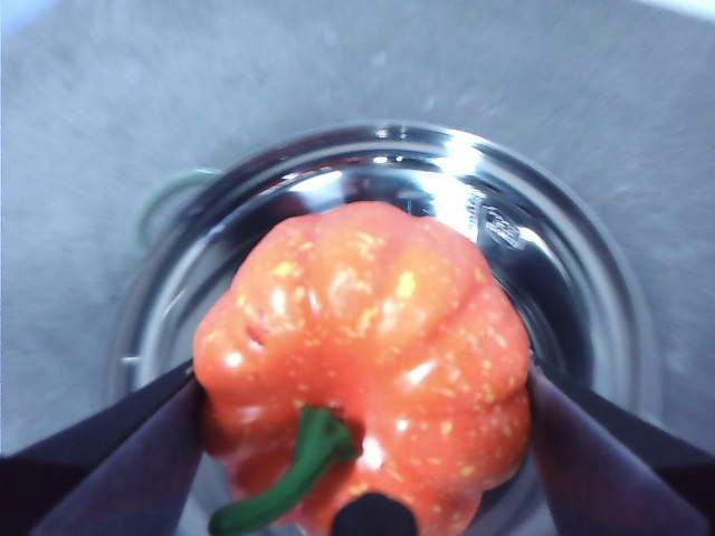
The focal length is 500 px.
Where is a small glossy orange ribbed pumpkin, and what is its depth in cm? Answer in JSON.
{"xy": [363, 375], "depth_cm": 10.7}
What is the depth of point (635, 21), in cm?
48.7
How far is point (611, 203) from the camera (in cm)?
39.2
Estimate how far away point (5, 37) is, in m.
0.587
